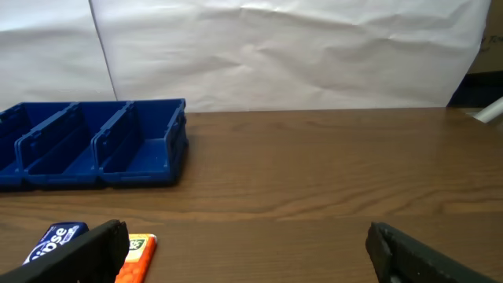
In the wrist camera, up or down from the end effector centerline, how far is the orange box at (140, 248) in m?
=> Down 0.15m.
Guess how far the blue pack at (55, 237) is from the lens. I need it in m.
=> 0.26m.
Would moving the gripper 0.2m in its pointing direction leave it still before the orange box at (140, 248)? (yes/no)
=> No.
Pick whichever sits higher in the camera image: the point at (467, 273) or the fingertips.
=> The fingertips.
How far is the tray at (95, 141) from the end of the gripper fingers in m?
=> 0.32m.
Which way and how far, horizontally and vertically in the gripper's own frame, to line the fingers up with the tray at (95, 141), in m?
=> Left 0.21m, down 0.08m.
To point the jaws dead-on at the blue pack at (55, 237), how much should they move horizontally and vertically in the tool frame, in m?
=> Left 0.20m, down 0.13m.
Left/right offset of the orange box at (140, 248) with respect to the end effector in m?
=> Left 0.12m.
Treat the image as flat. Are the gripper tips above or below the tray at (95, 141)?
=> Below.
